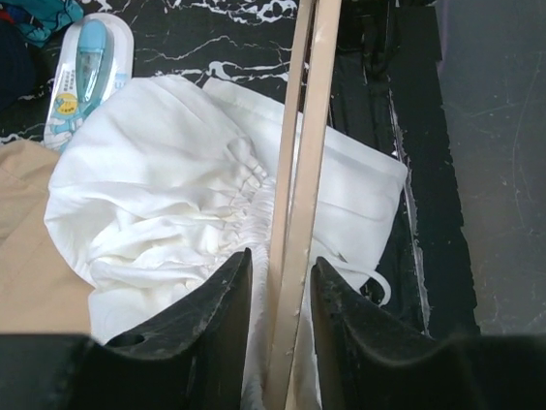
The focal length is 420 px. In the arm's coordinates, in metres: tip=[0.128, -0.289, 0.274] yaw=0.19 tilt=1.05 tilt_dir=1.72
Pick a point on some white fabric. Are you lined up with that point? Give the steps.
White fabric: at (163, 181)
Spot straight below the gripper: (278, 262)
Gap right in the picture ≈ -0.067 m
Gap up in the picture ≈ 0.057 m
Picture right, in the arm's axes = (cos(yaw), sin(yaw)) = (cos(0.19), sin(0.19)) = (0.982, 0.189)
Picture up, in the arm's axes = (-sin(yaw), cos(yaw)) = (-0.189, 0.982)
Move = gap right × picture right + gap up × picture up = -0.067 × (0.982, 0.189) + 0.057 × (-0.189, 0.982) = (-0.077, 0.043) m
Target = tip + move = (0.128, -0.289) + (-0.077, 0.043) = (0.051, -0.246) m
Distance to move = √((-0.077)² + 0.043²) = 0.088 m
Lined up (within 0.02 m)? 0.088 ≥ 0.02, so no
